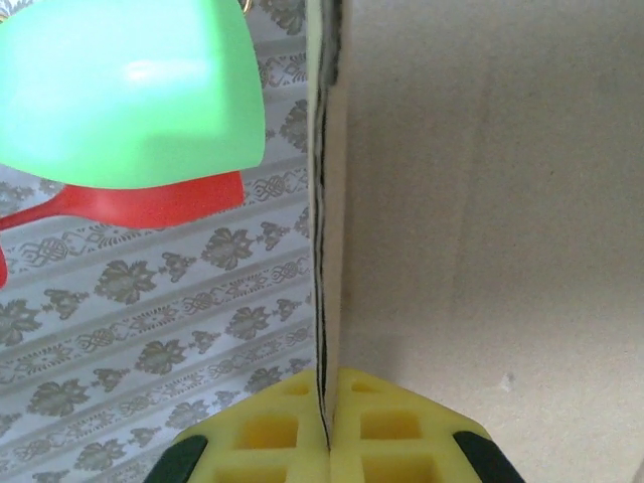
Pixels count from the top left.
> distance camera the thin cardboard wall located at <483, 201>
About 11.1 cm
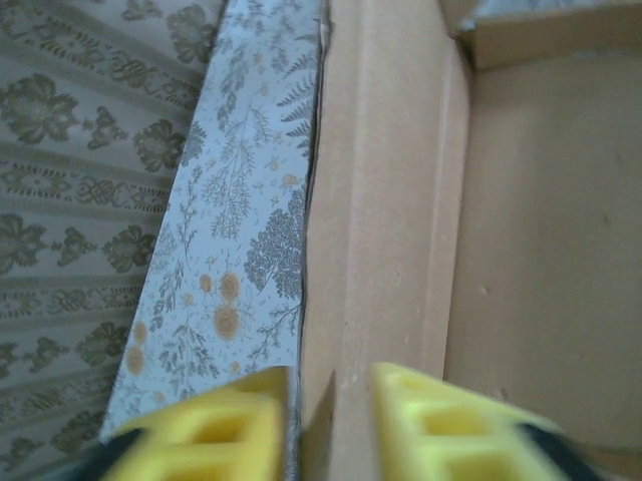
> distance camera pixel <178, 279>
About 49.6 cm
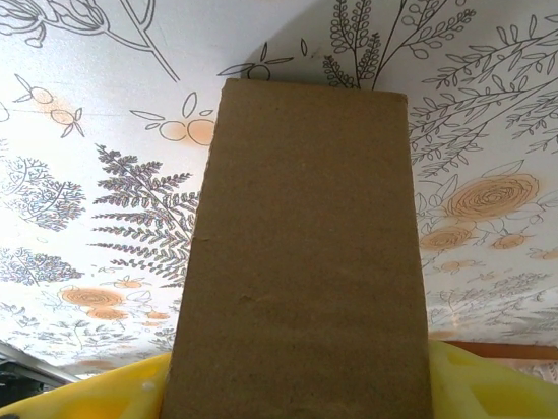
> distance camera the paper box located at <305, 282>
About 8.4 cm
